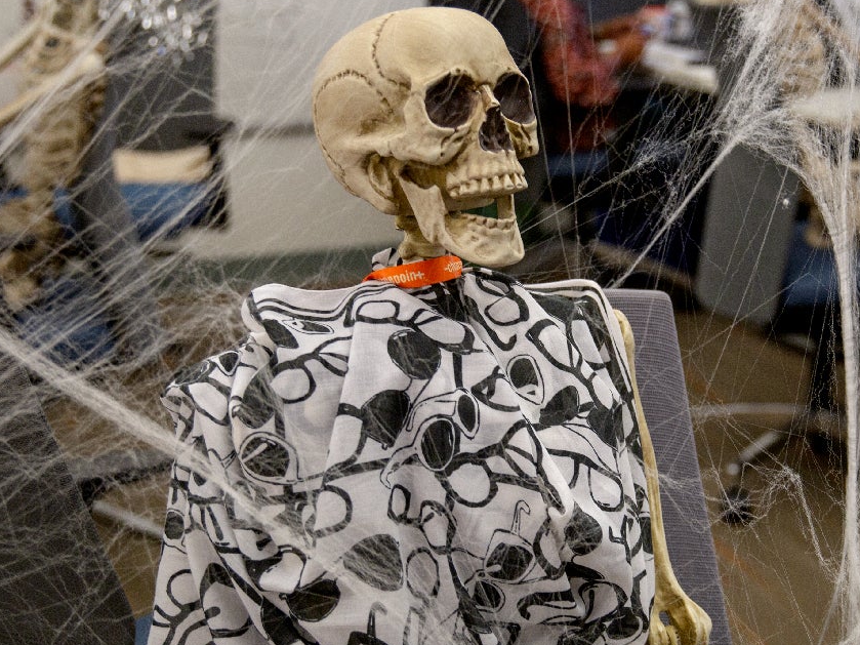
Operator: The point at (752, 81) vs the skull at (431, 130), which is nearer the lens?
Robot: skull at (431, 130)
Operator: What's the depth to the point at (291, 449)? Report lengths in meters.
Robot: 1.3
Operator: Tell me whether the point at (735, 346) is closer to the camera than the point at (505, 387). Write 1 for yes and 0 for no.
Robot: 0
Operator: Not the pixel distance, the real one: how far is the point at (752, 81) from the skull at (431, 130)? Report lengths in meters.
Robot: 0.3
